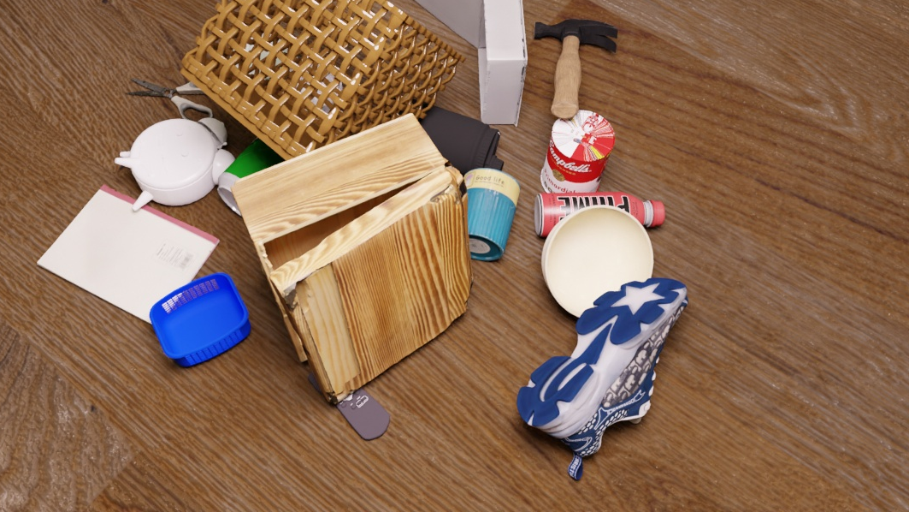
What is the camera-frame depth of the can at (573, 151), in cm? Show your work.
Edges: (579, 110), (579, 192)
True size parallel to the image plane ≈ 11.8 cm
Size in the image = 192 - 110 = 82 px
Focal length ≈ 780 px
Distance = focal length * true size / size in the image = 780 * 11.8 / 82 = 112.2 cm
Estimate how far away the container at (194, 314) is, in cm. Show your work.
Edges: (159, 342), (242, 299)
True size parallel to the image plane ≈ 12.4 cm
Size in the image = sqrt((242 - 159)^2 + (342 - 299)^2) = 93 px
Distance = focal length * true size / size in the image = 780 * 12.4 / 93 = 104.0 cm
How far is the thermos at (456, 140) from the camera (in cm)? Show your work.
Edges: (419, 120), (497, 146)
True size parallel to the image plane ≈ 12.2 cm
Size in the image = sqrt((497 - 419)^2 + (146 - 120)^2) = 82 px
Distance = focal length * true size / size in the image = 780 * 12.2 / 82 = 116.0 cm
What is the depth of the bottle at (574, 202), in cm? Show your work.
Edges: (534, 214), (665, 213)
True size parallel to the image plane ≈ 18.5 cm
Size in the image = sqrt((665 - 534)^2 + (214 - 213)^2) = 131 px
Distance = focal length * true size / size in the image = 780 * 18.5 / 131 = 110.2 cm
